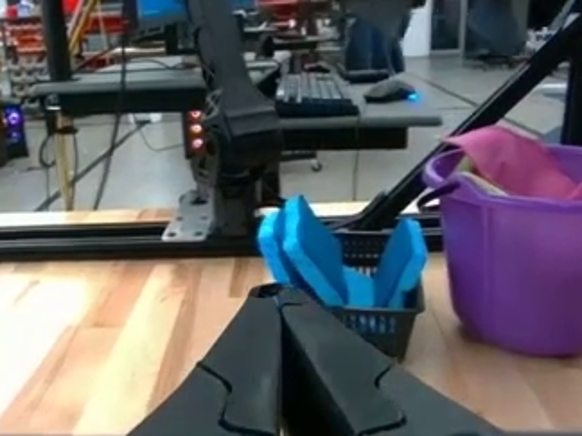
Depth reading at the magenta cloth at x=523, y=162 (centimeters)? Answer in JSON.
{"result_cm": 49.6}
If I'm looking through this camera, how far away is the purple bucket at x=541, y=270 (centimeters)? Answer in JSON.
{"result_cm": 41.4}
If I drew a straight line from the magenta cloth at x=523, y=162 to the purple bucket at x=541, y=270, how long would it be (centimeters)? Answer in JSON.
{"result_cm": 11.7}
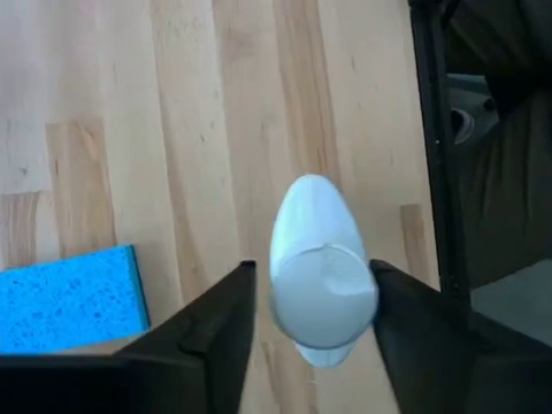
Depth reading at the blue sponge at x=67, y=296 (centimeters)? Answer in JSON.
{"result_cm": 25.7}
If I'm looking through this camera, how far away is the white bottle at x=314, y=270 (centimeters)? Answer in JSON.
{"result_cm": 8.7}
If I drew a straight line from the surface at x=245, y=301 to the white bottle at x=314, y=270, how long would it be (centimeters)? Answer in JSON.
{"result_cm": 1.7}
